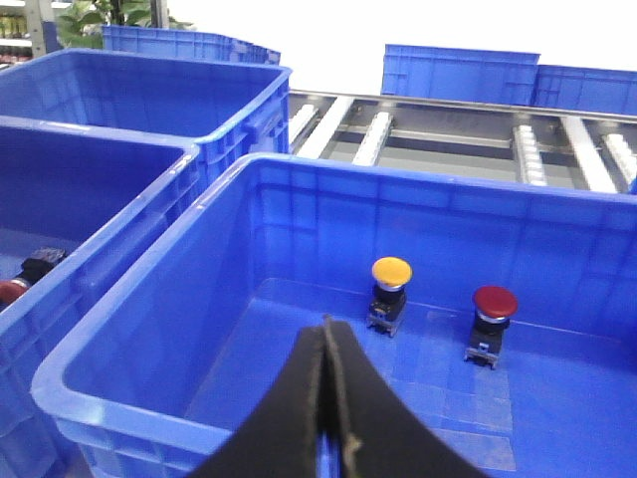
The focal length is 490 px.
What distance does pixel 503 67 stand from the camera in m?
1.43

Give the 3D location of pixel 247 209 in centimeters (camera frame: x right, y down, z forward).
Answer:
(-7.1, -1.9, 51.2)

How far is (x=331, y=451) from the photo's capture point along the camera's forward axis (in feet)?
0.32

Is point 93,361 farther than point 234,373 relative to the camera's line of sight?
No

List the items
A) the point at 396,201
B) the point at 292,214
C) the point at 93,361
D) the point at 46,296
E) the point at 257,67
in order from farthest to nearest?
the point at 257,67 > the point at 292,214 > the point at 396,201 > the point at 46,296 > the point at 93,361

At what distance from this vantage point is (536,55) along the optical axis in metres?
1.39

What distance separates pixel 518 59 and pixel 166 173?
1.25 m

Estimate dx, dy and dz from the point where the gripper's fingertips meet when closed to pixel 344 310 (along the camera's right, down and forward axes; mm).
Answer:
(30, 61, 433)

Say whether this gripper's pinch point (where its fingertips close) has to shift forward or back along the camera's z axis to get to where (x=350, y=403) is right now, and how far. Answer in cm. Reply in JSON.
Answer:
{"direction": "back", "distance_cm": 3.7}

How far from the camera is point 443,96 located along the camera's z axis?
4.933 ft

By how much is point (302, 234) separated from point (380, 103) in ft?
2.28

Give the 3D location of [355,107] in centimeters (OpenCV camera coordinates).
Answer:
(9.5, -28.5, 116.2)

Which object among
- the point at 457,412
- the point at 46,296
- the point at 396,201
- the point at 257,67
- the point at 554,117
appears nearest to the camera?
the point at 46,296

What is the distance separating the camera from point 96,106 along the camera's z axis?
92.5cm

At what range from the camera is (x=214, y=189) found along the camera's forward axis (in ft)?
1.49

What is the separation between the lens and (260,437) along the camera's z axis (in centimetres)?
7.1

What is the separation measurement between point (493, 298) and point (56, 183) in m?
0.51

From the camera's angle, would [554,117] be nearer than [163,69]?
No

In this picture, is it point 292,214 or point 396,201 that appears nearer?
point 396,201

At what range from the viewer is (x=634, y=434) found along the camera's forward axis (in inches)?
16.75

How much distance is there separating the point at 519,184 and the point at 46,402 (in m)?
0.41

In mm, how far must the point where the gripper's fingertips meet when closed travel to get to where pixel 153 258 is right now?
277

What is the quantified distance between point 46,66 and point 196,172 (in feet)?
1.62

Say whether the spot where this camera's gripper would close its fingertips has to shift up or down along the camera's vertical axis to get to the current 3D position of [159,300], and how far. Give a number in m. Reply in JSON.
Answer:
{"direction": "down", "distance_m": 0.022}

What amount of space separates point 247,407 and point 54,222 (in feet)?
1.23

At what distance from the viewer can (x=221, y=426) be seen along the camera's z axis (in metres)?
0.43

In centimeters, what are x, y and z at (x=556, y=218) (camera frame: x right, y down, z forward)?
(22.4, -0.8, 45.9)
